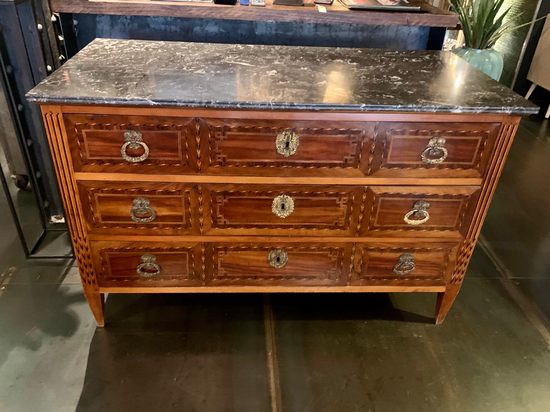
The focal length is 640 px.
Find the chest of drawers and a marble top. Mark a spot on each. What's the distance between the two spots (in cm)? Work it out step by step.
Chest of drawers: pixel (271, 194), depth ≈ 170.3 cm
Marble top: pixel (273, 80), depth ≈ 168.4 cm
Difference across the image ≈ 29.9 cm
Depth difference = 170.3 - 168.4 = 1.9 cm
Straight-line distance = √(difference across the image² + depth difference²) = √(29.9² + 1.9²) = 30.0 cm
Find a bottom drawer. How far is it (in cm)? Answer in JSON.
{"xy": [270, 264], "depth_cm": 182.8}
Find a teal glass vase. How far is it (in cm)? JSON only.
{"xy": [482, 60], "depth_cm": 230.5}
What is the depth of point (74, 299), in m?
2.05
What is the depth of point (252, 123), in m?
1.59
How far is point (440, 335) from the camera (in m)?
1.99
